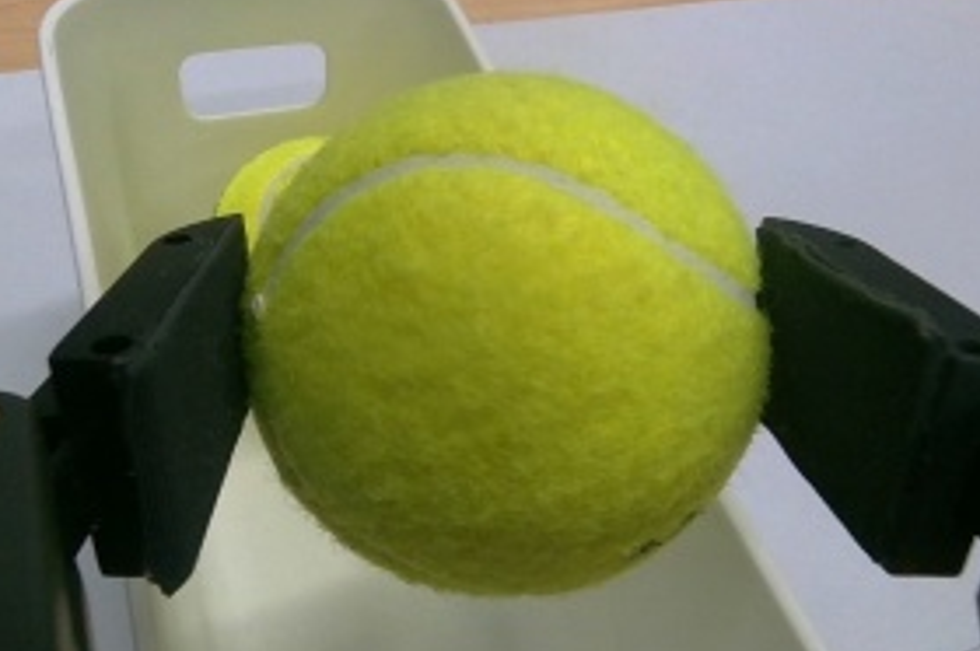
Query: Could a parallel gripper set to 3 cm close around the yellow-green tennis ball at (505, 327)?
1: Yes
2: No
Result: 2: No
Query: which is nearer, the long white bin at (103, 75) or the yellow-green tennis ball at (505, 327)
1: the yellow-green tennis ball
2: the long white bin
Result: 1: the yellow-green tennis ball
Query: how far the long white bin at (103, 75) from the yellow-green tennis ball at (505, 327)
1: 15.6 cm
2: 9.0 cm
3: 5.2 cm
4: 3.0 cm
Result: 1: 15.6 cm
